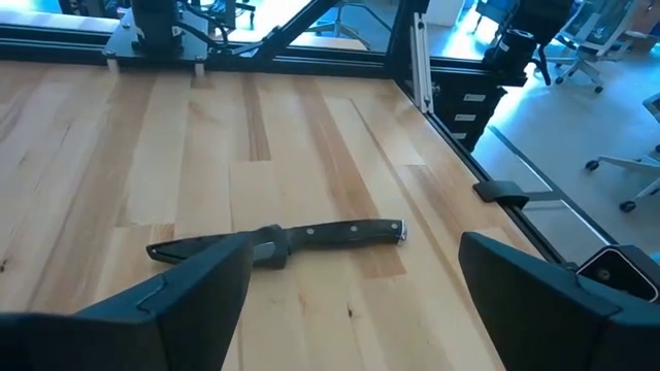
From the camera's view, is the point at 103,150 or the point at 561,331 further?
the point at 103,150

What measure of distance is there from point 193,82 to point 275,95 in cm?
11.0

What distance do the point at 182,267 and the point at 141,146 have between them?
11.90 inches

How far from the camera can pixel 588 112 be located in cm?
291.7

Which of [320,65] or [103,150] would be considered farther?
[320,65]

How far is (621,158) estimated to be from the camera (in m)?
2.352

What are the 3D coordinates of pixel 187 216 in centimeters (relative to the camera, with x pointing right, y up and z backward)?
(-11.9, -2.3, -27.4)

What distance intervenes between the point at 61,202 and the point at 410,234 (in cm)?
29.1

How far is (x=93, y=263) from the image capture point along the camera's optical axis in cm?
23.0

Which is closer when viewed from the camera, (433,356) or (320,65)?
(433,356)

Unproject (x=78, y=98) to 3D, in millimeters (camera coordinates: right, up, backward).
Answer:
(-287, 103, -375)

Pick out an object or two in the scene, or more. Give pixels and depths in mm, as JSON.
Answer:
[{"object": "black-handled knife", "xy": [278, 242], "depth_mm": 250}]

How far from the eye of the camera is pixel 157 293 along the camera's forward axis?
2.55 inches

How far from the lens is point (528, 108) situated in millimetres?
2768

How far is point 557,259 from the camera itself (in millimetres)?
307

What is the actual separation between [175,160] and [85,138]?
0.307ft

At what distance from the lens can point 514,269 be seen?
8.0 cm

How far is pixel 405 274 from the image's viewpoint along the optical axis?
0.267 meters
